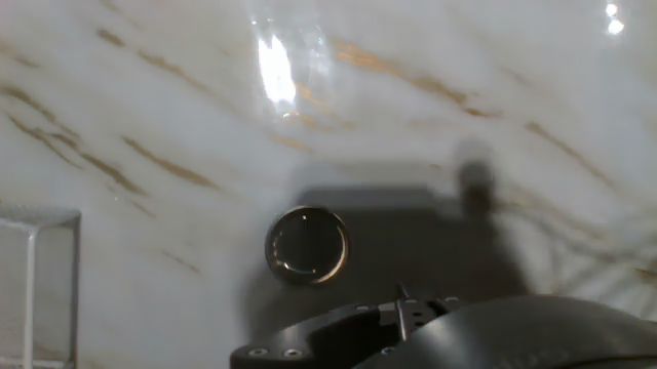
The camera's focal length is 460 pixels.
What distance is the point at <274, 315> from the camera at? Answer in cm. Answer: About 34.2 centimetres.
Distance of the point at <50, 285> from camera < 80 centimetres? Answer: Yes.
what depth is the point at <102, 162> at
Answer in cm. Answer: About 32.3 centimetres.
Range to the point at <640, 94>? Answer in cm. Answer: About 34.5 centimetres.
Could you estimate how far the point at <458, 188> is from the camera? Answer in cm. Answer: About 34.2 centimetres.
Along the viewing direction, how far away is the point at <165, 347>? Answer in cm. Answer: About 34.0 centimetres.
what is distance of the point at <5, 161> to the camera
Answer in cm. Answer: About 31.9 centimetres.
